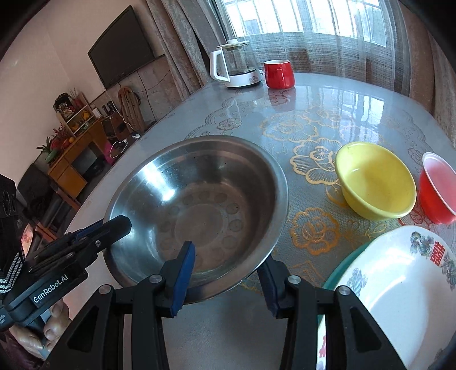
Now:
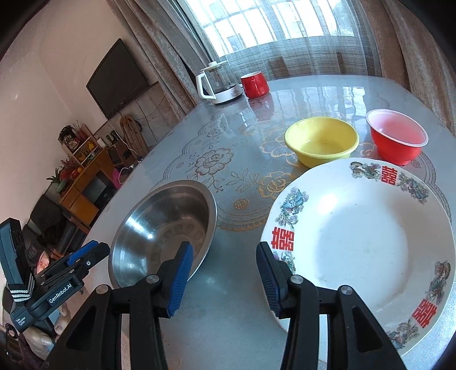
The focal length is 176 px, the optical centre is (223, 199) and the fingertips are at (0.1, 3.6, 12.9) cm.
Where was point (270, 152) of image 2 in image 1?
[305, 174]
